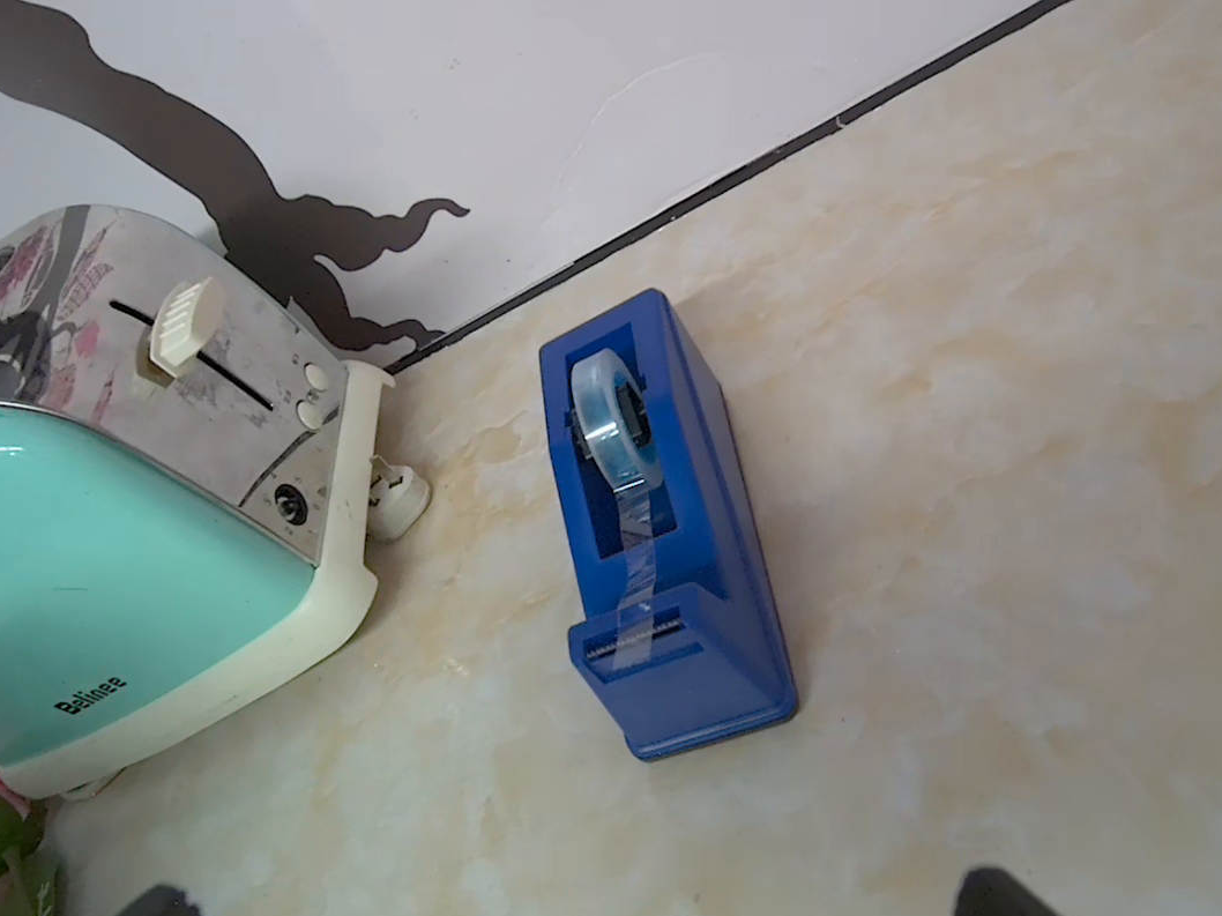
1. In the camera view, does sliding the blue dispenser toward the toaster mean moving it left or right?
left
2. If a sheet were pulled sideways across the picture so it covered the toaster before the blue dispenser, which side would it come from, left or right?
left
